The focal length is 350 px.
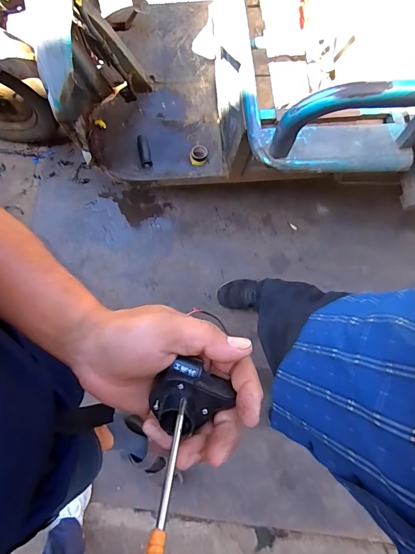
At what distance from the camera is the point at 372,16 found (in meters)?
1.17

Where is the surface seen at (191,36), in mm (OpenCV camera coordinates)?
(-56, -858, 1141)

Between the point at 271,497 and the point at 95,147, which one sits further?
the point at 271,497

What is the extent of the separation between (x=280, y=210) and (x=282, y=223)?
51 millimetres

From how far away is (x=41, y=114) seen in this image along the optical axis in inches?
46.06

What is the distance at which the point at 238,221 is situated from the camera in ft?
4.68

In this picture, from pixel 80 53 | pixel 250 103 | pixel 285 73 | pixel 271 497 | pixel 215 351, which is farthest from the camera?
pixel 271 497

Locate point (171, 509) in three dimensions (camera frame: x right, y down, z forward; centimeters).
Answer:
(-14.1, 81.7, 139.8)

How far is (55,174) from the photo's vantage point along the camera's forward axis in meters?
1.38

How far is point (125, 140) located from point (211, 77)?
376 millimetres

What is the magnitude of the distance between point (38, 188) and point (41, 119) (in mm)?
296

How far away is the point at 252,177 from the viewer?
117.3cm

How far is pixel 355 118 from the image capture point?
2.659 ft

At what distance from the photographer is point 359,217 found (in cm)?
145.9

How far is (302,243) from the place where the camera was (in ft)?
4.70

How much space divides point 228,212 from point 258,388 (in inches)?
47.87

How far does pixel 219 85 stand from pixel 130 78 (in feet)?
1.02

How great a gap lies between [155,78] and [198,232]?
0.59 m

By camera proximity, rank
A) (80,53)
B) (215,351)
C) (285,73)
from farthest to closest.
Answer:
1. (285,73)
2. (80,53)
3. (215,351)

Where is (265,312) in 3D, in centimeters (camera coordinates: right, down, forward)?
(15.2, 8.3, 101.0)

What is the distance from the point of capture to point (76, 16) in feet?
2.54

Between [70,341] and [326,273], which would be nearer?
[70,341]

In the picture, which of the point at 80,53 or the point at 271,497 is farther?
the point at 271,497
